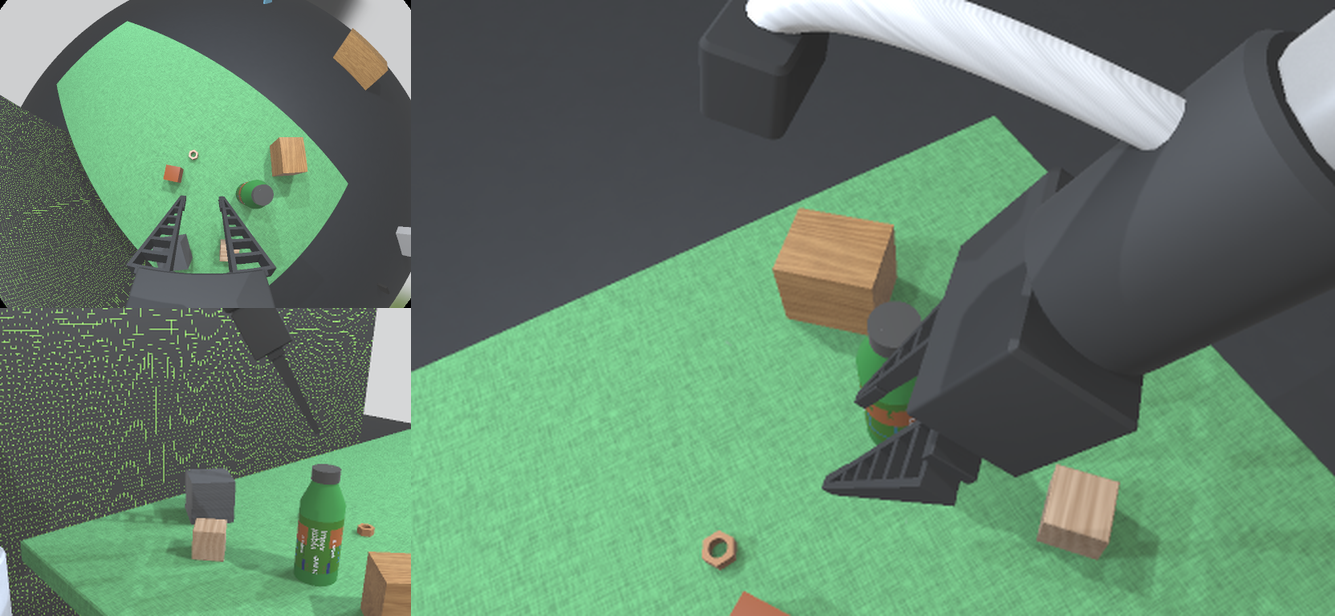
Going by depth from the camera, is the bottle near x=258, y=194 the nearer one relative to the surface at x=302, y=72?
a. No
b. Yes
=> b
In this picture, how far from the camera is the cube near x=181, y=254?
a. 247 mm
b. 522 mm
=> a
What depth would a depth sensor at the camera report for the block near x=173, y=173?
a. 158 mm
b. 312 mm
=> b
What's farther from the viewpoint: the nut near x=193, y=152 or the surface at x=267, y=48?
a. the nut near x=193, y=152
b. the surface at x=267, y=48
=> b
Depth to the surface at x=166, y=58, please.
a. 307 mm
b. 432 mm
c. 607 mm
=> b
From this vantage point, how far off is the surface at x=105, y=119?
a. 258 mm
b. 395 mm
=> b
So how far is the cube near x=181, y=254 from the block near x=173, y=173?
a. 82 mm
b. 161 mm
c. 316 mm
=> b
